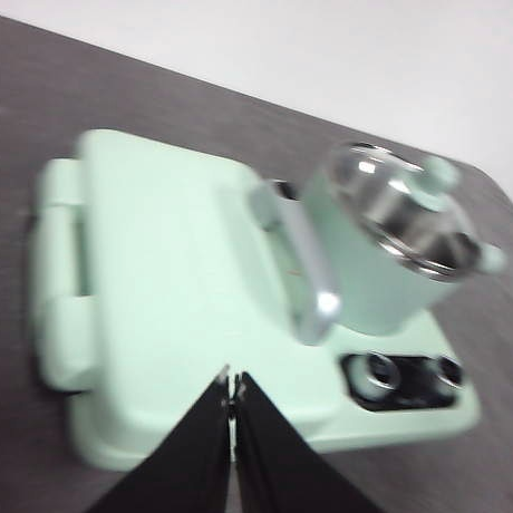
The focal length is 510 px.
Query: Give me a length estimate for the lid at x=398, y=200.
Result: 149 mm
